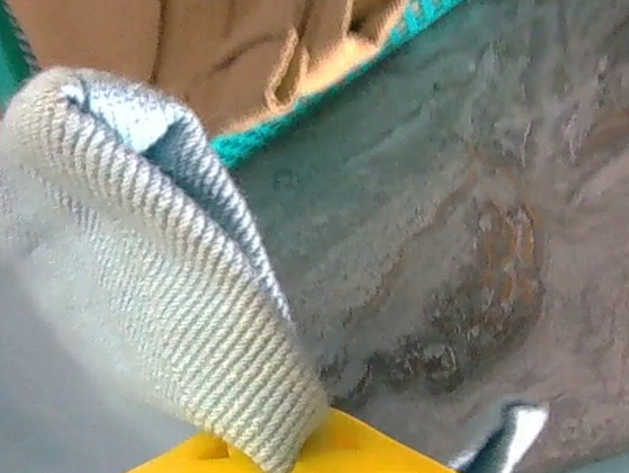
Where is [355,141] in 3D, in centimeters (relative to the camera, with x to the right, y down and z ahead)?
(2.3, -5.5, 35.4)

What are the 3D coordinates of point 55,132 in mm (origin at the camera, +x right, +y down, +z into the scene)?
(-32, -13, 73)

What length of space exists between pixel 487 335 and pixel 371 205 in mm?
92

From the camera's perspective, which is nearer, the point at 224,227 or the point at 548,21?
the point at 224,227

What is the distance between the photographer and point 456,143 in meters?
0.334

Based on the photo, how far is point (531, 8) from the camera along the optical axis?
1.073 feet

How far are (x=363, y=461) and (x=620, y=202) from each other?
26.9 centimetres

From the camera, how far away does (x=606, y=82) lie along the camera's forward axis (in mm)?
310

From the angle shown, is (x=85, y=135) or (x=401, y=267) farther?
(x=401, y=267)

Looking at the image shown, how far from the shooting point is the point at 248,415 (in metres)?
0.075

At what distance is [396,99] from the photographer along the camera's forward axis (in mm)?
348

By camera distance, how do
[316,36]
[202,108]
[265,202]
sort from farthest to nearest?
[265,202] → [202,108] → [316,36]

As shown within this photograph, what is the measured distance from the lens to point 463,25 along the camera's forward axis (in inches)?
13.34

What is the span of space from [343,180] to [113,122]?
0.282 metres

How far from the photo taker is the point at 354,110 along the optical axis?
35.7cm

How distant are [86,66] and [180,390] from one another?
262 millimetres

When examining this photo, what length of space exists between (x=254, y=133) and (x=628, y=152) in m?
0.189

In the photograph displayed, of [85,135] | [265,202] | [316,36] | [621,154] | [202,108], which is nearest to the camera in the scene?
[85,135]

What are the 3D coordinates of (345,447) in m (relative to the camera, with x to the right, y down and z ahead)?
(0.004, 0.028, 0.082)

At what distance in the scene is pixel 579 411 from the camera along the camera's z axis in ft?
0.978

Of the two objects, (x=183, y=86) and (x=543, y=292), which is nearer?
(x=183, y=86)

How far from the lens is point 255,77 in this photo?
22.4 cm

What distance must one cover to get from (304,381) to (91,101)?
1.74 inches
